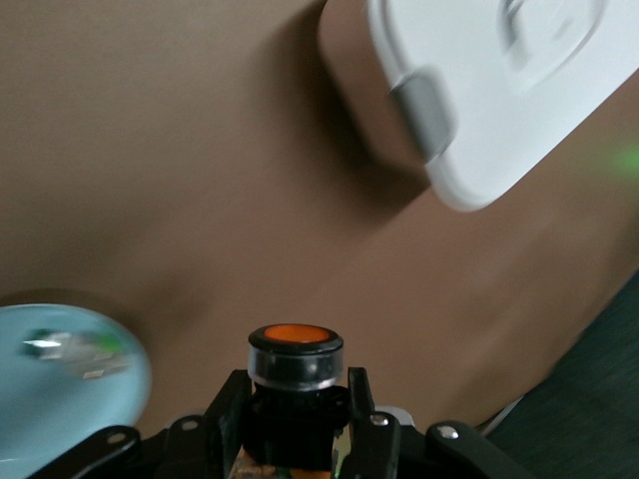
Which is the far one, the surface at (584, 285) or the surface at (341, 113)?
The surface at (584, 285)
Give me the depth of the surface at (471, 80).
About 30.1 cm
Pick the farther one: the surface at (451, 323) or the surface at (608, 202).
The surface at (608, 202)
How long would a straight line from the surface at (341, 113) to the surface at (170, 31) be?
About 18.5 cm
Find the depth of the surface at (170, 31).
About 33.3 cm
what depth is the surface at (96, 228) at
About 35.0 cm
